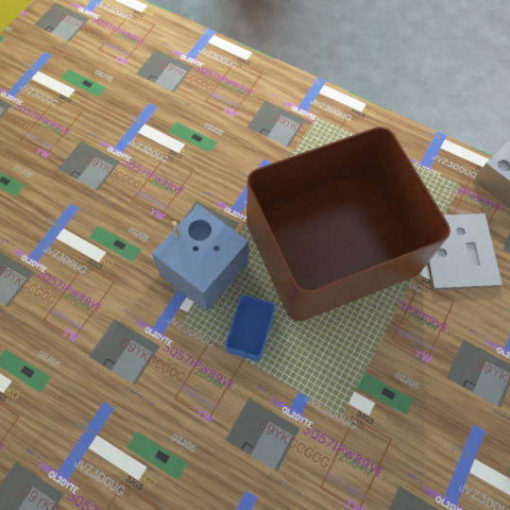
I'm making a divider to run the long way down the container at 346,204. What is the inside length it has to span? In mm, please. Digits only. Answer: 214
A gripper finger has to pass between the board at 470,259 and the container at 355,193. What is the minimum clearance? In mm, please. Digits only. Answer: 7
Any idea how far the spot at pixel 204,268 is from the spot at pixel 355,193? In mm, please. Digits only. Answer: 288
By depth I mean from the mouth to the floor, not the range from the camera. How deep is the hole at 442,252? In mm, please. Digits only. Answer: 6
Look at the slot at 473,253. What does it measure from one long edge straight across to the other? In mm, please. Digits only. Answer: 14
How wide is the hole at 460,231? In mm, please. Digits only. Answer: 14
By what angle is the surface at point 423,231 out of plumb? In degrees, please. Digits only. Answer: 0
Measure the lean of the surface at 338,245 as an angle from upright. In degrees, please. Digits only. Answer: 90
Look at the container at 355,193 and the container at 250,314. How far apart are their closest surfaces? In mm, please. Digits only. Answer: 15
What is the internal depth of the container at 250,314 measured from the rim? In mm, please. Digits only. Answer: 24
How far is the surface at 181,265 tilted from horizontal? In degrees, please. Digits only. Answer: 0
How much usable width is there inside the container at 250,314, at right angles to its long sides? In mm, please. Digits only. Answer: 48
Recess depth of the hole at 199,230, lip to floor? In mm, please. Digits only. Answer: 19
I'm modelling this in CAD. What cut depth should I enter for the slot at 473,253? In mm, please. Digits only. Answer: 6
